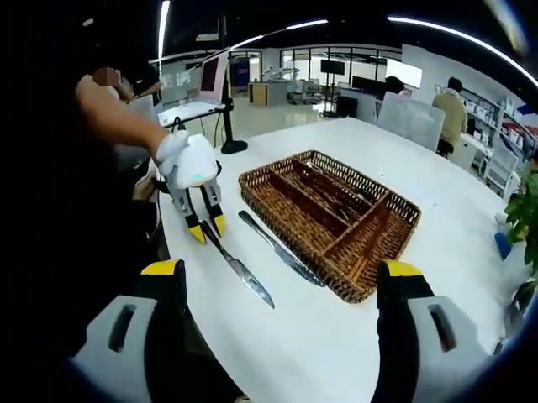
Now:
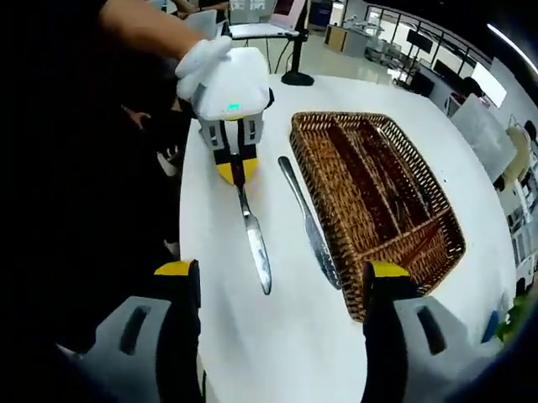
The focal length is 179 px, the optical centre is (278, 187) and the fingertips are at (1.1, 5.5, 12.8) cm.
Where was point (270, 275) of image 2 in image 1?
[268, 294]
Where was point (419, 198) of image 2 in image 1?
[360, 197]
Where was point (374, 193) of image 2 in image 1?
[319, 210]
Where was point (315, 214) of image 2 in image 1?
[280, 241]
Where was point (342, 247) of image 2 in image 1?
[309, 254]
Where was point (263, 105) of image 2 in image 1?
[215, 172]
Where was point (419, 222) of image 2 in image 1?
[365, 212]
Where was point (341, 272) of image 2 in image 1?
[318, 272]
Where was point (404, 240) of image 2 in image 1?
[360, 231]
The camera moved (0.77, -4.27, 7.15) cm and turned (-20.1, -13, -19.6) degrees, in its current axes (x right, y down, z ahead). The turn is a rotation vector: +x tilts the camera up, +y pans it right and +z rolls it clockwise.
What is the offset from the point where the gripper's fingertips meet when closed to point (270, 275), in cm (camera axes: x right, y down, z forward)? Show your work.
In image 1: (268, 294)
Lens distortion: too large to triangulate
Depth ~ 20.2 cm
Right of the camera ~ -0.9 cm
Down from the camera ~ 11.0 cm
Offset = (right, down, depth) - fingertips = (-0.9, 11.0, 20.2) - (1.1, 5.5, 12.8) = (-2.0, 5.5, 7.4) cm
Between the fingers? no
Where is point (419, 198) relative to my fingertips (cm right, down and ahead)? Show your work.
In image 1: (360, 197)
Lens distortion: large, but it mostly cancels out here
Without the rotation = (360, 197) rotated by (20.1, 13, 19.6) degrees = (419, 170)
Parallax in y = 170 - 198 = -28 px
Pixels from centre = 170 - 187 = -17 px
Depth = (focal length * move down - pixels from centre * move ahead) / parallax = (179 * (-4.27) - (-17) * 7.15) / (-28) = (-764.33 - (-121.55)) / (-28) = -642.78 / (-28) = 23.0 cm
Right of the camera ~ 23.8 cm
Down from the camera ~ 1.9 cm
Offset = (right, down, depth) - fingertips = (23.8, 1.9, 23.0) - (1.1, 5.5, 12.8) = (22.7, -3.6, 10.2) cm
Between the fingers? no
